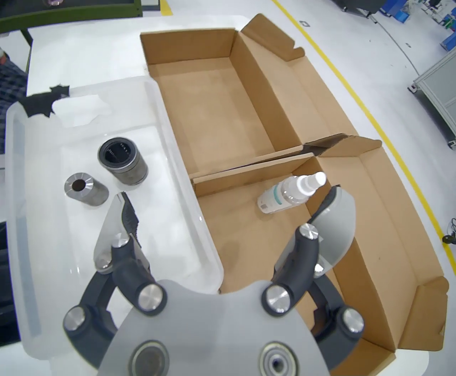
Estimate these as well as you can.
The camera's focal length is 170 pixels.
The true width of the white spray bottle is 0.040 m.
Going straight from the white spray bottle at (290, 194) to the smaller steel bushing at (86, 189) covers 0.272 m.
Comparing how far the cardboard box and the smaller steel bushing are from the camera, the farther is the cardboard box.
